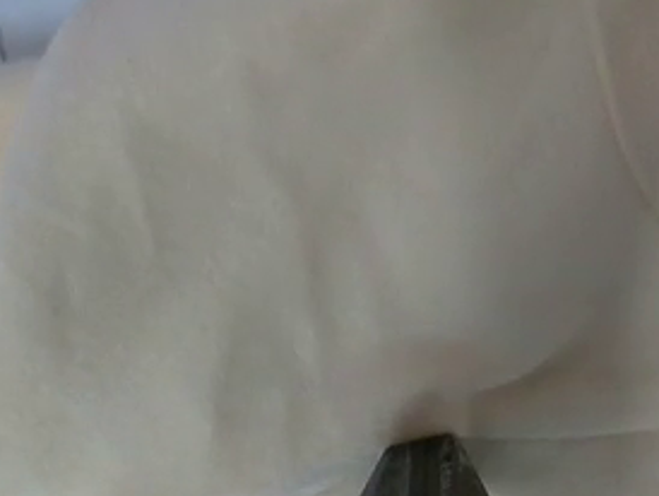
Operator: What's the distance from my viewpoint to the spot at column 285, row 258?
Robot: The spot at column 285, row 258 sits about 13.5 cm away.
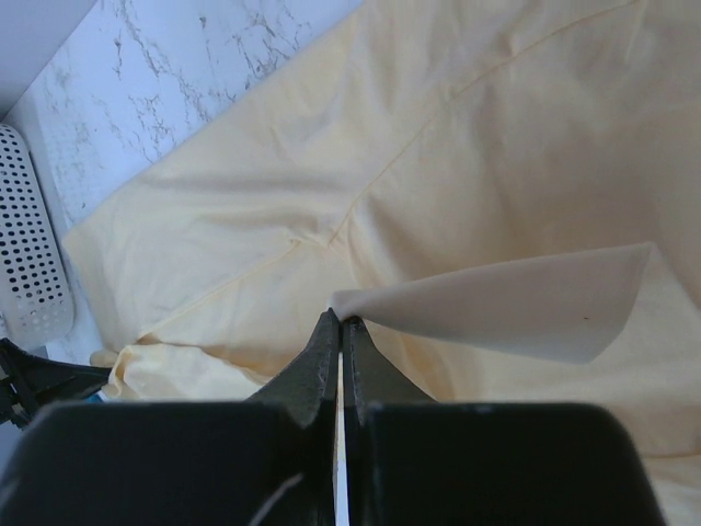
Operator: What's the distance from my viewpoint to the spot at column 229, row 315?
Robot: The spot at column 229, row 315 sits about 38.1 cm away.
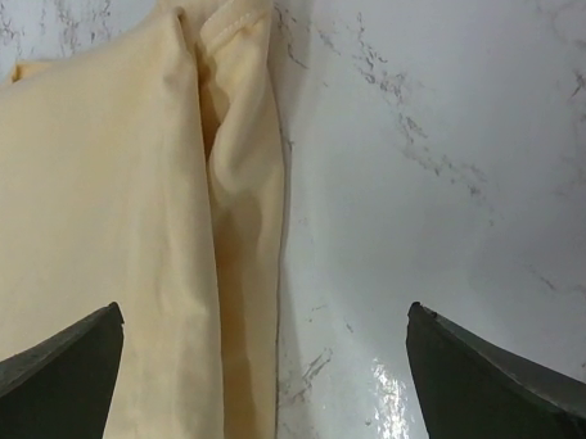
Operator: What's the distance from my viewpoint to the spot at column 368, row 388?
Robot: The spot at column 368, row 388 sits about 18.9 cm away.
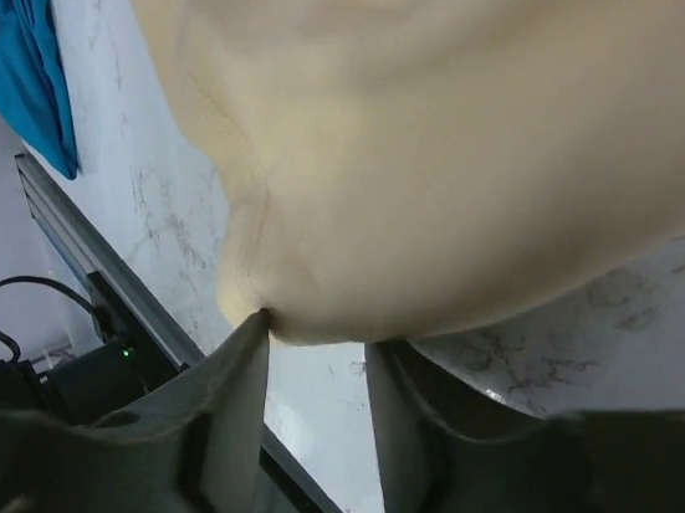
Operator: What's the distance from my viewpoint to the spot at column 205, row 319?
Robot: The spot at column 205, row 319 sits about 26.3 cm away.
